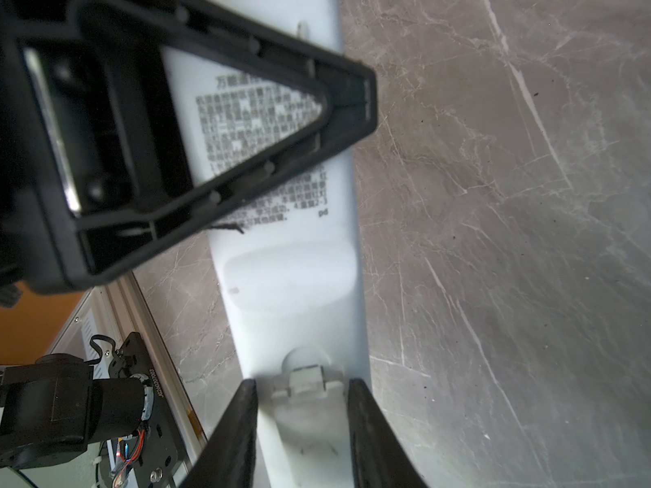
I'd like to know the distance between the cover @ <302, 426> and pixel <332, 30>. 0.115 m
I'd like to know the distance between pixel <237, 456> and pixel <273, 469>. 0.052 m
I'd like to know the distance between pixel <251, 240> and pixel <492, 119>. 0.276 m
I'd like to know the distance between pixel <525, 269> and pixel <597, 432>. 0.097 m
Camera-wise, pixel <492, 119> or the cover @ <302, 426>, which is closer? the cover @ <302, 426>
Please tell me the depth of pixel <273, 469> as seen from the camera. 0.109 m
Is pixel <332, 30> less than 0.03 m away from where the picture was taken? nope
